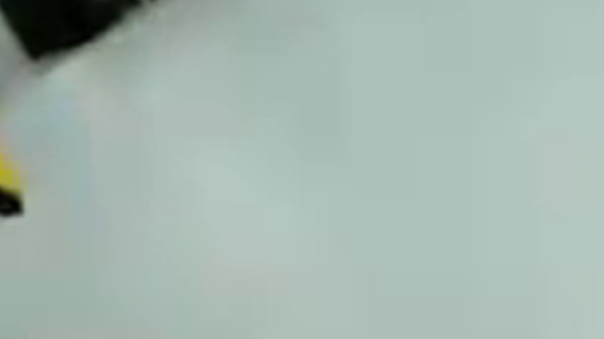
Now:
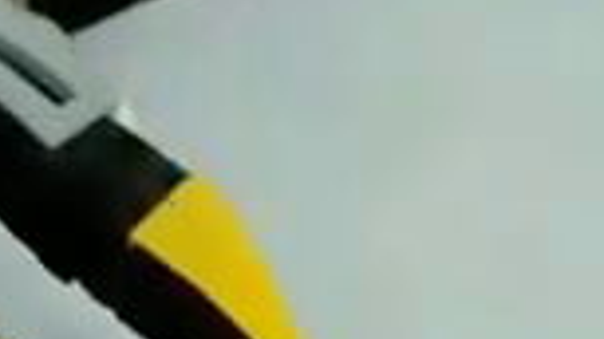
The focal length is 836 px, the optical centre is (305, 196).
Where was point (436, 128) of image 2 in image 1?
out of view
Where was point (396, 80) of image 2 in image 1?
[597, 21]
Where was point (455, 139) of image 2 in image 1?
out of view
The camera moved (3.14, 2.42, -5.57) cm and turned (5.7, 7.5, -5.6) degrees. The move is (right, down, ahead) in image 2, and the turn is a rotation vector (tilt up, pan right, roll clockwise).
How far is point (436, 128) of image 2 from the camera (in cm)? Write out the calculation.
Same point in image 1: out of view, so can't triangulate
Depth: about 29.9 cm
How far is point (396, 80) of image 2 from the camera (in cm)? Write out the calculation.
Same point in image 1: (597, 21)
Lens distortion: too large to triangulate
Depth: about 34.9 cm
